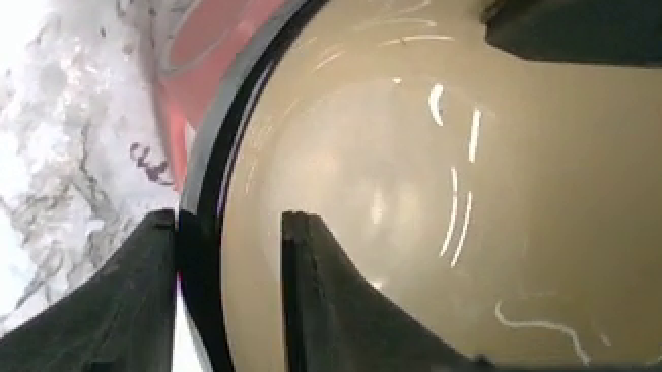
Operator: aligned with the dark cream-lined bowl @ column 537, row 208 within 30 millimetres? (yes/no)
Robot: no
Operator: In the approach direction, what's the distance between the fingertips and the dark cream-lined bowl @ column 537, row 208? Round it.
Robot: roughly 0.02 metres
